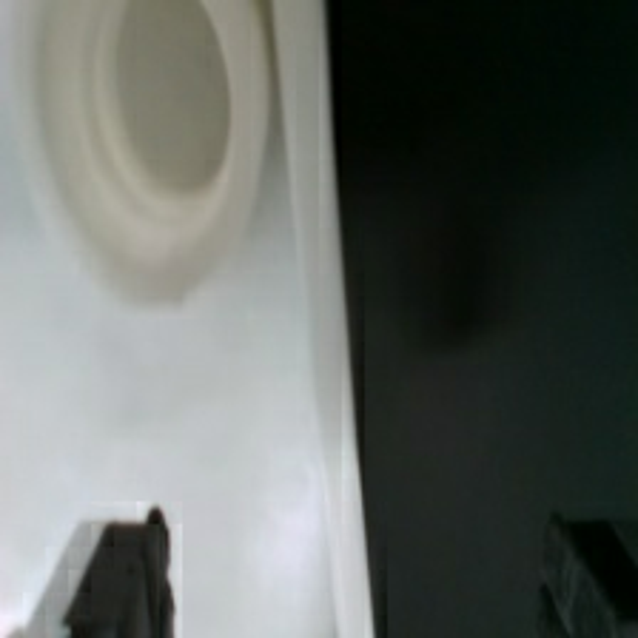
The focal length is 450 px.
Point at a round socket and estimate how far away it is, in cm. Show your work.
Position in the image: (158, 129)
Edges: (24, 150), (263, 150)
Apparent size = 263 - 24 = 239 px
Physical size ≈ 4.8 cm
Distance = focal length × physical size / apparent size = 450 × 4.8 / 239 = 9.0 cm
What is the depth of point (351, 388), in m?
0.110
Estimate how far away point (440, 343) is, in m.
0.111
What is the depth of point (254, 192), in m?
0.097
